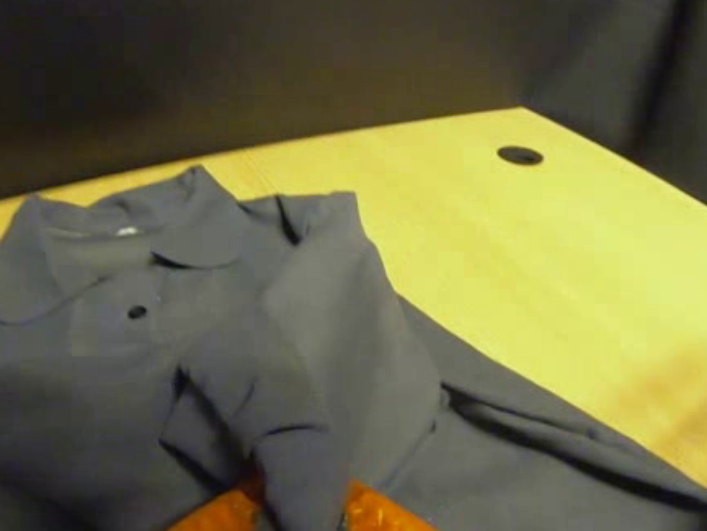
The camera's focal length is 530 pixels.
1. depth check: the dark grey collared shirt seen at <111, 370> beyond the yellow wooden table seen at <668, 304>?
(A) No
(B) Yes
A
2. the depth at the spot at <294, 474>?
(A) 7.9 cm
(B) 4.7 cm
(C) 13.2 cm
C
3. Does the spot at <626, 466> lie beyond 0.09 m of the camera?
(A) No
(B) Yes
B
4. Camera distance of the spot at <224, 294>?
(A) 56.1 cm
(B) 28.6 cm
B
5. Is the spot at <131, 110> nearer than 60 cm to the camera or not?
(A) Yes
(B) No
A
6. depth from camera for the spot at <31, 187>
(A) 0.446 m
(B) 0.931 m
A
